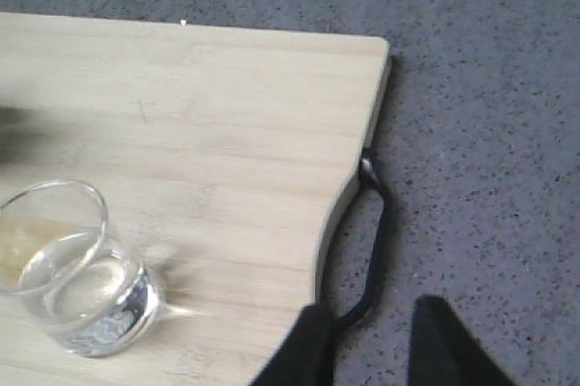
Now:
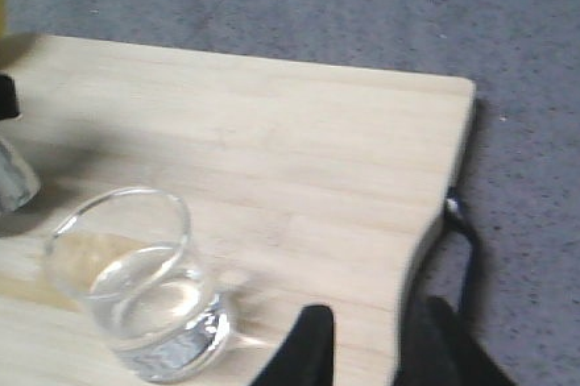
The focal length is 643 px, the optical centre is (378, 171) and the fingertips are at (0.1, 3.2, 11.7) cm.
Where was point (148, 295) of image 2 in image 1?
[76, 279]
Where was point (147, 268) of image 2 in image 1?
[72, 256]
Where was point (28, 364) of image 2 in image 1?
out of view
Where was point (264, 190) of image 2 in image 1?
[186, 163]
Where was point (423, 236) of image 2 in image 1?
[340, 198]
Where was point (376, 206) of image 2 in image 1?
[295, 171]
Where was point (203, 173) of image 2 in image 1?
[126, 149]
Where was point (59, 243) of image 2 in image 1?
out of view
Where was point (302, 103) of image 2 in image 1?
[221, 71]
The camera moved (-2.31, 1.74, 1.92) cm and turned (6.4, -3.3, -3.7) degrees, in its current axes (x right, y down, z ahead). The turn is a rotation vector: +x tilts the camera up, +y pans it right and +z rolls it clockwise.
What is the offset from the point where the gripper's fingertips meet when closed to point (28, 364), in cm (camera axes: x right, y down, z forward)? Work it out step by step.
Same point in image 1: out of view, so can't triangulate
Depth ≈ 25.3 cm
Right of the camera ≈ -13.6 cm
Down from the camera ≈ 7.5 cm
Offset = (right, down, depth) − fingertips = (-13.6, 7.5, 25.3) − (0.1, 3.2, 11.7) = (-13.7, 4.3, 13.6) cm
Between the fingers? no
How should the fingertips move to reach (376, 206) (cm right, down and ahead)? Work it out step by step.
Same point in image 1: (295, 171)
Lens distortion: small
With the camera's turn undone = (295, 171) rotated by (-6.4, 3.3, 3.7) degrees = (330, 239)
Shift in x = 330 − 376 = -46 px
Pixels from centre = 330 − 378 = -48 px
Depth = (focal length × move right − pixels from centre × move ahead) / shift = (643 × (-2.31) − (-48) × 1.92) / (-46) = (-1485.33 − (-92.16)) / (-46) = -1393.17 / (-46) = 30.3 cm
Right of the camera = (x − centre x) × depth / focal length = (376 − 378) × 30.3 / 643 = -0.1 cm
Down from the camera = (y − centre y) × depth / focal length = (206 − 171) × 30.3 / 643 = 1.6 cm
Offset = (right, down, depth) − fingertips = (-0.1, 1.6, 30.3) − (0.1, 3.2, 11.7) = (-0.2, -1.6, 18.6) cm
Between the fingers? no
